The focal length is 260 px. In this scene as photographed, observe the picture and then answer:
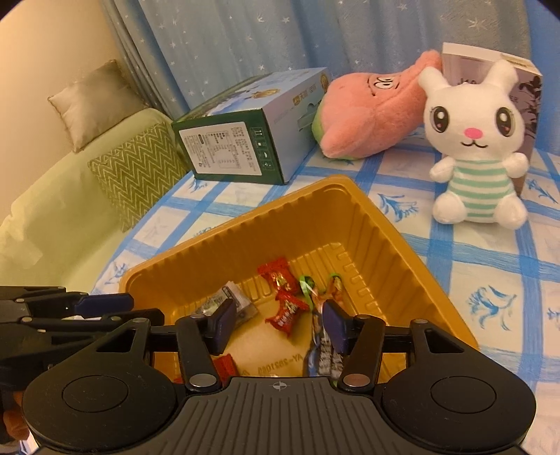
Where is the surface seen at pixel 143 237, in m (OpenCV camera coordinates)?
(-0.233, -0.008, 0.406)

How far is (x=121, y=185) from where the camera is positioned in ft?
3.095

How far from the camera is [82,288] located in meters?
0.965

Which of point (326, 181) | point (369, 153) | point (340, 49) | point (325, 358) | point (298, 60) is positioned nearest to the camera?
point (325, 358)

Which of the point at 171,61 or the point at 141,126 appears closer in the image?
the point at 171,61

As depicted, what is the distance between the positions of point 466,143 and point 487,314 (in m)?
0.169

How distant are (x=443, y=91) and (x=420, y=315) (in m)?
0.232

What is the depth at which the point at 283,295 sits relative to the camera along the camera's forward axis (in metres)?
0.240

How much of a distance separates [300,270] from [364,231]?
8.3 centimetres

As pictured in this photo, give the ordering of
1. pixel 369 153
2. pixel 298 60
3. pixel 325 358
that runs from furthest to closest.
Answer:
pixel 298 60 > pixel 369 153 > pixel 325 358

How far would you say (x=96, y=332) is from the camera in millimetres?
115

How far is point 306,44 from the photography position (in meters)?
0.534

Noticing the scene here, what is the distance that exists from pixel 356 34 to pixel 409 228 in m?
0.469

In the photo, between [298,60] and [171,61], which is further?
[171,61]

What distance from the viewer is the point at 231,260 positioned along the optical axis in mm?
271

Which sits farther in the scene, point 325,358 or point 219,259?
point 219,259

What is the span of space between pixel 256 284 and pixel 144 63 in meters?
1.308

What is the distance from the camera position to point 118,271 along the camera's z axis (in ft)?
1.210

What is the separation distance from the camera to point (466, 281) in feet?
0.690

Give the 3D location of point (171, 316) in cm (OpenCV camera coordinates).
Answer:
(-12.7, 8.8, 28.2)

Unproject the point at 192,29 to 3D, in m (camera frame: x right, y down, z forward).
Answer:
(-0.336, -0.817, 0.717)

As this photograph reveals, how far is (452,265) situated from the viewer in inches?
8.95

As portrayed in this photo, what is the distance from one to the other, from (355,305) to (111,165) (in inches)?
43.23
